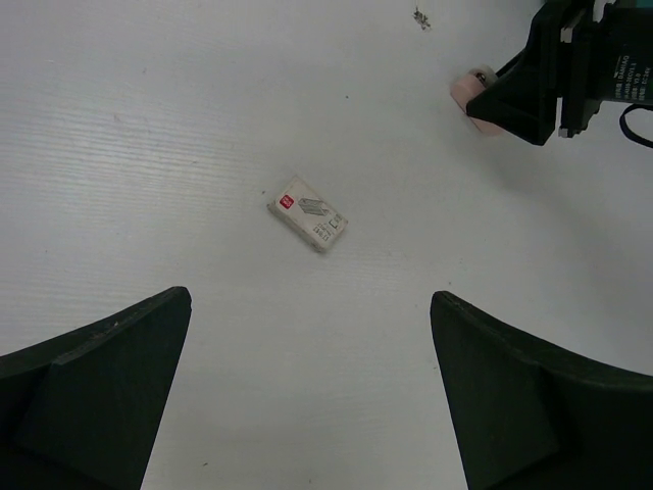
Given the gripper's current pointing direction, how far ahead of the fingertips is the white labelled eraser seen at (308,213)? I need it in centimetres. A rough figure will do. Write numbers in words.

thirteen centimetres

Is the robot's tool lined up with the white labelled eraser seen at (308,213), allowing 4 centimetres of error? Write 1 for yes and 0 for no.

0

